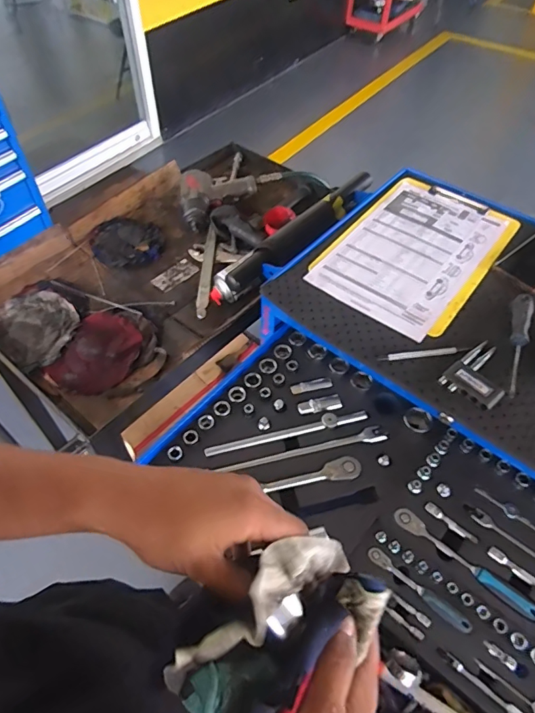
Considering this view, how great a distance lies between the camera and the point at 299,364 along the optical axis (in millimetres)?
757

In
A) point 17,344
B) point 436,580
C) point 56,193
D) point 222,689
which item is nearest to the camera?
point 222,689

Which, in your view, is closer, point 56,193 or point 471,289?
point 471,289

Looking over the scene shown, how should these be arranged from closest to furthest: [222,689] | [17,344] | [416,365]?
[222,689], [416,365], [17,344]

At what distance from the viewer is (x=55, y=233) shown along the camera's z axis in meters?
0.974

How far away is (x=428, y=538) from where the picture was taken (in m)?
0.609

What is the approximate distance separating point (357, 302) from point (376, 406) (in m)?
0.164

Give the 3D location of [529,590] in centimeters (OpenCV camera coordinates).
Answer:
(31.5, 28.2, 57.3)

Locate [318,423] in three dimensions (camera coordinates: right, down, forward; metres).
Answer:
(0.076, 0.100, 0.700)

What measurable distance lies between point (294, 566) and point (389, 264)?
59.2 cm

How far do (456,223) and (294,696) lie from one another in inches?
31.29

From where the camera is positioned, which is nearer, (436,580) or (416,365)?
(436,580)

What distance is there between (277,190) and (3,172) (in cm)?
111.3

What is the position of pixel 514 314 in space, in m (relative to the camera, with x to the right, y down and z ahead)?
(0.370, -0.064, 0.713)

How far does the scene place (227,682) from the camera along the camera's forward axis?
0.287 metres

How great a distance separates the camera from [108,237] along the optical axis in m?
1.033

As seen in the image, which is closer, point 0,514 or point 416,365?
point 0,514

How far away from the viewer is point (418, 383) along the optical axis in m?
0.651

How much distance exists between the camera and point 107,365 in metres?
0.828

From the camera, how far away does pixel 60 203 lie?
8.149 feet

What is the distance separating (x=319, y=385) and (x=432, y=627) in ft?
1.139

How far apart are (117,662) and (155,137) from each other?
272.8 cm

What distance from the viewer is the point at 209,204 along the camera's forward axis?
1059 millimetres
